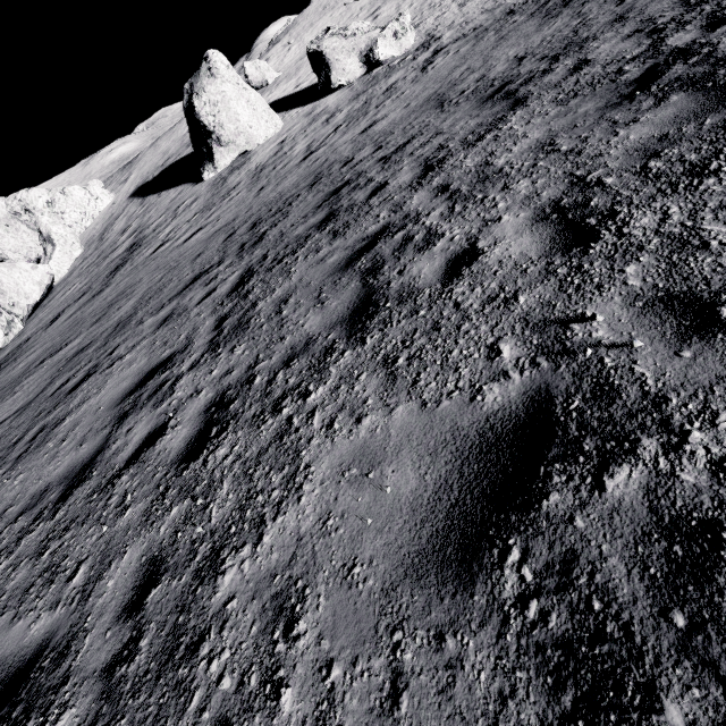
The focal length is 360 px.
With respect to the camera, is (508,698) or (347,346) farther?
(347,346)

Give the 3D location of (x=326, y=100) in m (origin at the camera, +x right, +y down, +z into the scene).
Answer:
(-2.15, -15.31, 21.16)

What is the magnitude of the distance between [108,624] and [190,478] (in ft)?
3.78

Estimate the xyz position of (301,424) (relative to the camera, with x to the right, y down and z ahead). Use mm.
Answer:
(-539, 539, 3162)

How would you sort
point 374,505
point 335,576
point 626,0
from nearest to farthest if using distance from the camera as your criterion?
point 335,576 → point 374,505 → point 626,0

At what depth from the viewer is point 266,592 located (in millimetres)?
2203

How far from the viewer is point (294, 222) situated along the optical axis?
846 cm

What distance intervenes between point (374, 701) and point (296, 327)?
12.0 ft

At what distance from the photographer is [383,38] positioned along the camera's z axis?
1977cm

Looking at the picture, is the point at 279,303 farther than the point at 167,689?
Yes

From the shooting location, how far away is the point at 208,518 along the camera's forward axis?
2.91 metres

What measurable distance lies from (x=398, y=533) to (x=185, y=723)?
1.48 m

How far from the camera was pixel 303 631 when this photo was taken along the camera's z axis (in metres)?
1.94

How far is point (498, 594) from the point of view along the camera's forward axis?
1633mm

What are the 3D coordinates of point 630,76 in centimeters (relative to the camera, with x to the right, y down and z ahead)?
(373, -400, 507)

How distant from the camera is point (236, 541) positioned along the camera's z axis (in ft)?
8.53

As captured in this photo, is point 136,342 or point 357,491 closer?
point 357,491

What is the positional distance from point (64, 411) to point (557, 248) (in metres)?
8.42

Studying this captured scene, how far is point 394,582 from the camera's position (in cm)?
189

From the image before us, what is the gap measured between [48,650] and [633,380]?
4.48 metres

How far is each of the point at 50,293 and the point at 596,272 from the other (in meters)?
35.4

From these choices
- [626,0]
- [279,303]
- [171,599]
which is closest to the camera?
[171,599]

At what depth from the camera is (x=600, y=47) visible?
265 inches
